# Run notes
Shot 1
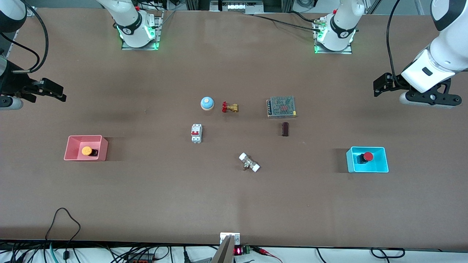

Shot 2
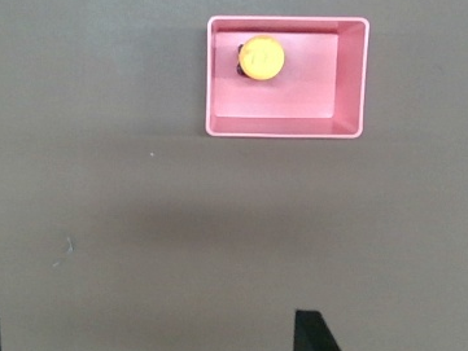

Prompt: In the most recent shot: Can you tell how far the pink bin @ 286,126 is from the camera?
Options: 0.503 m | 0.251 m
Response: 0.503 m

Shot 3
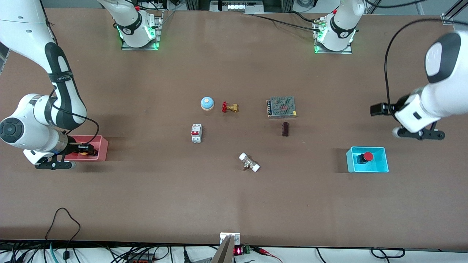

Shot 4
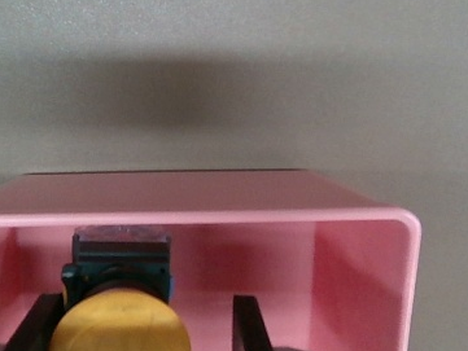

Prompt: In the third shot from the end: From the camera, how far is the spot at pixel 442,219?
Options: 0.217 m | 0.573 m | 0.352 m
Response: 0.573 m

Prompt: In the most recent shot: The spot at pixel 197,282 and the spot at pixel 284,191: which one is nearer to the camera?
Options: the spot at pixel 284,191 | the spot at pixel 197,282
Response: the spot at pixel 284,191

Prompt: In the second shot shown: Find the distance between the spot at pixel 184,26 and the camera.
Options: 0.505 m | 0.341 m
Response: 0.505 m

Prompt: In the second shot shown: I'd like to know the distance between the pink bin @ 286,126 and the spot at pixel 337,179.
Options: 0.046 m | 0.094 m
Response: 0.094 m

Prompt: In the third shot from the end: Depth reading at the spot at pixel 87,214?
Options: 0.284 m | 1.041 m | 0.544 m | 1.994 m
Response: 0.544 m

